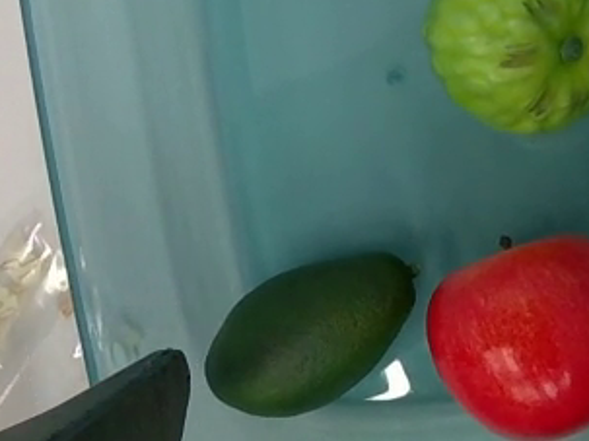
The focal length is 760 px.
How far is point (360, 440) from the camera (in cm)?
36.0
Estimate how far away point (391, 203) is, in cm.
35.0
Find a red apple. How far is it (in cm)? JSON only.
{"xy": [531, 329], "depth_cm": 25.4}
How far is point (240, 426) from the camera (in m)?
0.380
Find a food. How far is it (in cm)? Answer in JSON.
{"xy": [527, 33], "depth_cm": 25.7}
